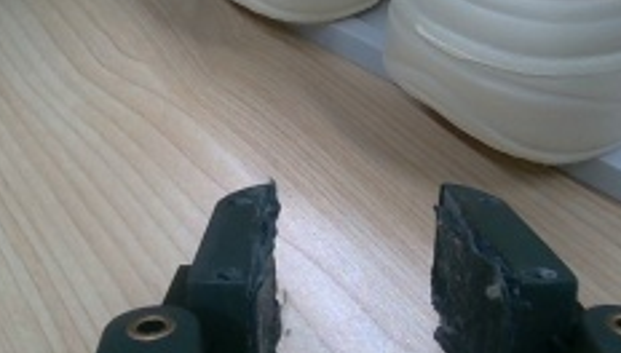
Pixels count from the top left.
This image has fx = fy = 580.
Which one's nearer, pixel (159,193) or pixel (501,284)?
A. pixel (501,284) B. pixel (159,193)
A.
what is distance of pixel (464,164) to the camera
A. 14.1 inches B. 25.8 inches C. 7.7 inches
C.
How far away does pixel (156,14) sit from the point where this was shot?
A. 3.6 inches B. 10.0 inches C. 16.8 inches D. 6.0 inches
B.
